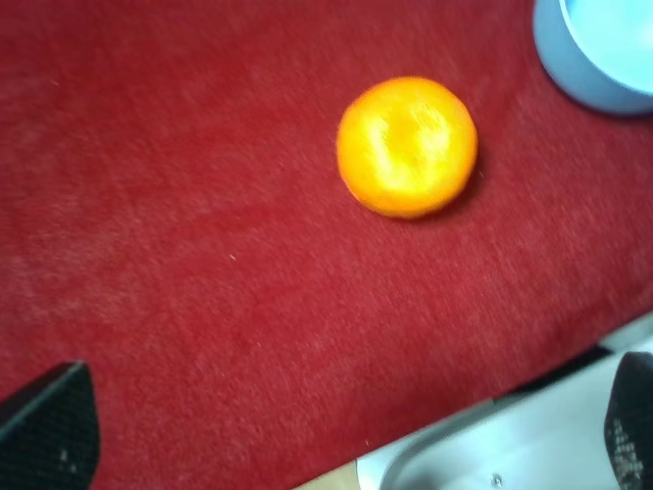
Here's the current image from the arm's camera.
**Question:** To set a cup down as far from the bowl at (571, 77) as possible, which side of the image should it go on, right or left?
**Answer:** left

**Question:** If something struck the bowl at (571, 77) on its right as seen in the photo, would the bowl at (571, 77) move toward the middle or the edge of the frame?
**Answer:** the middle

